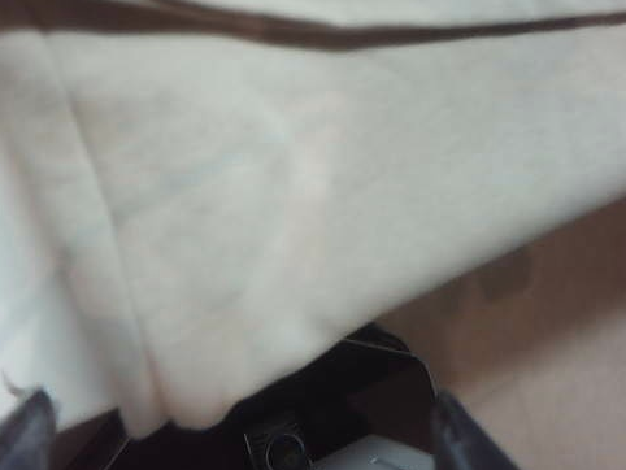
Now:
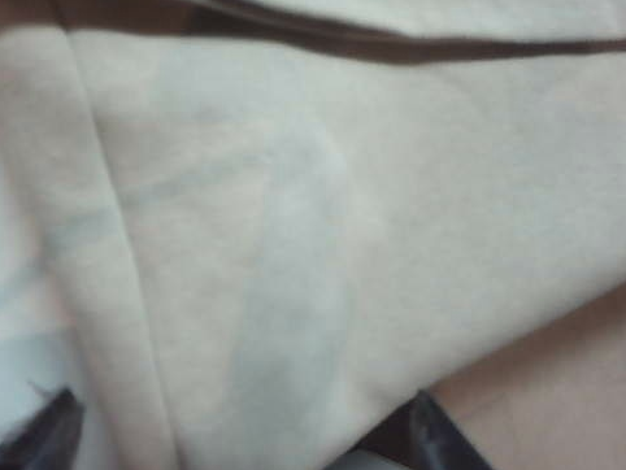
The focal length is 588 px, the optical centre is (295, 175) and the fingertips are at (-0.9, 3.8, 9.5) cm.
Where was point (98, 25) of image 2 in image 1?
[69, 28]
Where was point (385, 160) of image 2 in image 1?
[324, 131]
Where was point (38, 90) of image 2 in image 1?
[23, 81]
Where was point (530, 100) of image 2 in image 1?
[457, 78]
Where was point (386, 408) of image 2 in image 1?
[334, 335]
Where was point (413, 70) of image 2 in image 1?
[348, 55]
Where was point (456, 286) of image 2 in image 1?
[393, 235]
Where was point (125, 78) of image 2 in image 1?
[94, 69]
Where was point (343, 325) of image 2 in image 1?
[292, 268]
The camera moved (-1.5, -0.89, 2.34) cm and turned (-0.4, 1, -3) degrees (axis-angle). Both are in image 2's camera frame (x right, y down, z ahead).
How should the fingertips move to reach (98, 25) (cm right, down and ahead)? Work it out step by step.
Same point in image 1: (69, 28)
Lens distortion: small
Without the rotation = (69, 28) rotated by (0.4, -1, 3) degrees = (65, 11)
Disparity in x = 65 - 98 = -33 px
Pixels from centre = 65 - 295 = -230 px
Depth = (focal length × move right - pixels from centre × move ahead) / disparity = (588 × (-1.5) - (-230) × 2.34) / (-33) = (-882 - (-538.2)) / (-33) = -343.8 / (-33) = 10.4 cm
Right of the camera = (x - centre x) × depth / focal length = (98 - 295) × 10.4 / 588 = -3.5 cm
Down from the camera = (y - centre y) × depth / focal length = (25 - 175) × 10.4 / 588 = -2.7 cm
From the fingertips = (right, down, depth) - fingertips = (-3.5, -2.7, 10.4) - (-0.9, 3.8, 9.5) = (-2.6, -6.5, 0.9) cm
Between the fingers? no
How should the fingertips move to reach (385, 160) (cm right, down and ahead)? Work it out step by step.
Same point in image 1: (324, 131)
Lens distortion: small
Without the rotation = (324, 131) rotated by (0.4, -1, 3) degrees = (316, 128)
Disparity in x = 316 - 385 = -69 px
Pixels from centre = 316 - 295 = 21 px
Depth = (focal length × move right - pixels from centre × move ahead) / disparity = (588 × (-1.5) - 21 × 2.34) / (-69) = (-882 - 49.14) / (-69) = -931.14 / (-69) = 13.5 cm
Right of the camera = (x - centre x) × depth / focal length = (385 - 295) × 13.5 / 588 = 2.1 cm
Down from the camera = (y - centre y) × depth / focal length = (160 - 175) × 13.5 / 588 = -0.3 cm
From the fingertips = (right, down, depth) - fingertips = (2.1, -0.3, 13.5) - (-0.9, 3.8, 9.5) = (3.0, -4.1, 4.0) cm
Between the fingers? no
